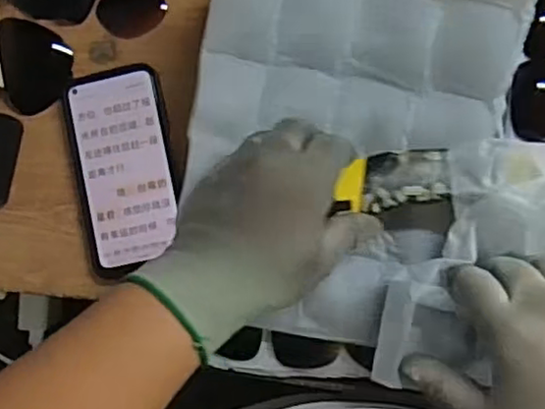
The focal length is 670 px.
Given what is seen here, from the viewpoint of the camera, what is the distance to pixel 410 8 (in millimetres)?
449

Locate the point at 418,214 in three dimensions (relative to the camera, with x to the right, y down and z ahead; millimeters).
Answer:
(102, 7, 479)

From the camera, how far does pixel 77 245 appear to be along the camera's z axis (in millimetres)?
546

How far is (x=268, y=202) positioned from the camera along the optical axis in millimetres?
370

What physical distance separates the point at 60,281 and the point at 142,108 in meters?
0.157

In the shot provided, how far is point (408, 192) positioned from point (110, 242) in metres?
0.240

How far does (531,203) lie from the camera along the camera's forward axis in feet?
1.372

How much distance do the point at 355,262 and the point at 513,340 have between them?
127 millimetres

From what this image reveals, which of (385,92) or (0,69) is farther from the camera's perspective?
(0,69)

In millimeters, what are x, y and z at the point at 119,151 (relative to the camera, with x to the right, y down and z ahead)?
(-124, -43, 529)

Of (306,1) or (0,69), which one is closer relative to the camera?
(306,1)

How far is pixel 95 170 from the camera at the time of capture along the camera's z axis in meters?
0.529

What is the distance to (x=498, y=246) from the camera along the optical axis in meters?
0.449

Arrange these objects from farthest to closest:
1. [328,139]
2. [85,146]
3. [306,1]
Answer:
1. [85,146]
2. [306,1]
3. [328,139]

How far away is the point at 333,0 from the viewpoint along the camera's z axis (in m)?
0.456

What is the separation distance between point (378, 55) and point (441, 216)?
119 mm

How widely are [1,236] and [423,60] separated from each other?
362 millimetres

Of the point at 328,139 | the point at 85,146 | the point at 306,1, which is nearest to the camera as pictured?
the point at 328,139

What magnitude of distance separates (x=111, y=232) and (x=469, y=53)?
297 millimetres

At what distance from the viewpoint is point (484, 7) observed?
43.3 centimetres

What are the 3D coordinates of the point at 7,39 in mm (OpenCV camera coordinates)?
(-236, -146, 570)

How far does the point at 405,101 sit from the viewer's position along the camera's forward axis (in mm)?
462

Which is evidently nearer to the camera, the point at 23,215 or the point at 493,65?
the point at 493,65
